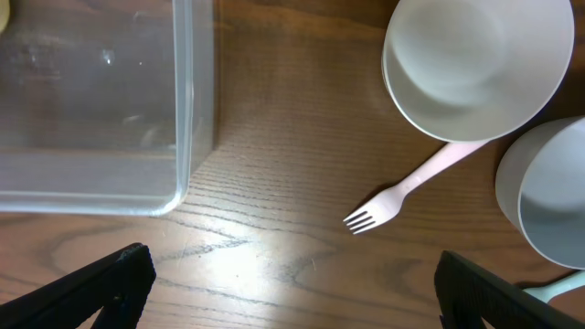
the white cup at column 541, row 169 forward separation from the gripper tips along the approach axis	15.7 cm.
claw tip to the white utensil at column 380, row 209 distance	17.8 cm.
the white cup at column 541, row 169 sideways correction	Right: 21.5 cm.
